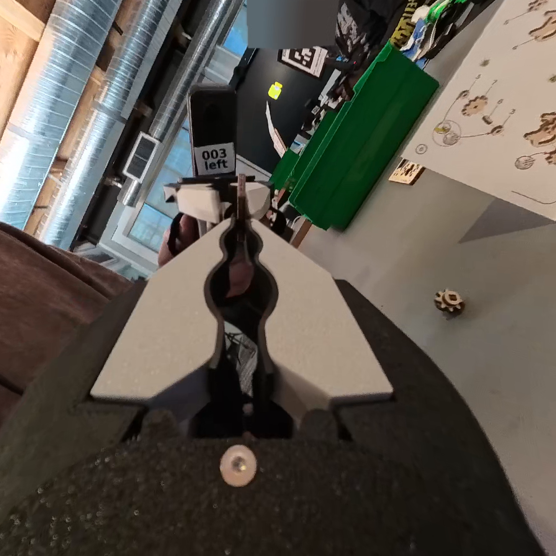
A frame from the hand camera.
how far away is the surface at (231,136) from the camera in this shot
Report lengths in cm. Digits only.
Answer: 28.0
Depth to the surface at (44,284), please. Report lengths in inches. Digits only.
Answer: 11.5
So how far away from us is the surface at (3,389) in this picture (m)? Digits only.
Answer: 0.215
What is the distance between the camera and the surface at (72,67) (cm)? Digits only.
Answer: 230.8
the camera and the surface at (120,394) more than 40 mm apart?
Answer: yes
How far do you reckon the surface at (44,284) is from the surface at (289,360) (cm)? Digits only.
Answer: 32.7
